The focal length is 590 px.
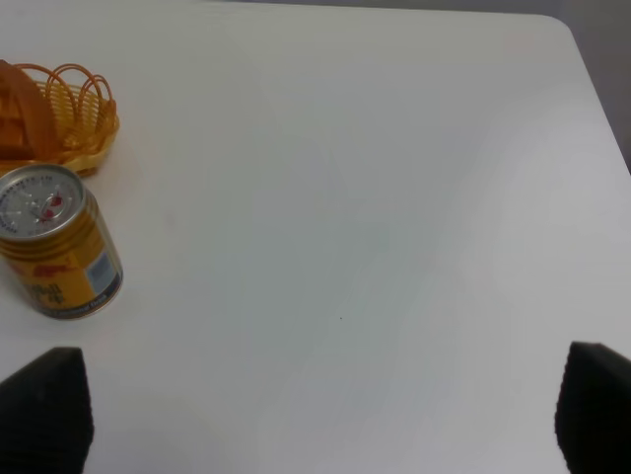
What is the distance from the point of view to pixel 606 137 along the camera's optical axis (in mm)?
554

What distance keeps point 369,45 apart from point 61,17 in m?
0.320

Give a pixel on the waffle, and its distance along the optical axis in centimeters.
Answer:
(23, 106), 44.1 centimeters

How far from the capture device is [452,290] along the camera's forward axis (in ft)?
1.457

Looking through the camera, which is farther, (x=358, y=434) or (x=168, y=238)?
(x=168, y=238)

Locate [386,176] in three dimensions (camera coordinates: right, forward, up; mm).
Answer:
(63, 512, 56)

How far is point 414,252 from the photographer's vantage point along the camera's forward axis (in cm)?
46.5

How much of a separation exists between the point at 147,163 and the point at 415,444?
0.312 metres

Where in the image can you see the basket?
(83,124)

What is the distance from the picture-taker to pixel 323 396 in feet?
1.279

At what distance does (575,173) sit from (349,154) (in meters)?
0.198

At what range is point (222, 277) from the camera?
17.38 inches

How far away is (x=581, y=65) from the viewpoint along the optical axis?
619mm

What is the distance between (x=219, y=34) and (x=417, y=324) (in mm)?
377

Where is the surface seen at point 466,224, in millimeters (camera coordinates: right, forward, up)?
(125, 484, 14)

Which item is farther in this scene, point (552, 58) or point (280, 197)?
point (552, 58)

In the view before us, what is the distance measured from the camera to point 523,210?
1.625 ft

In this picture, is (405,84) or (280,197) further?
(405,84)

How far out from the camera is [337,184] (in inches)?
19.85
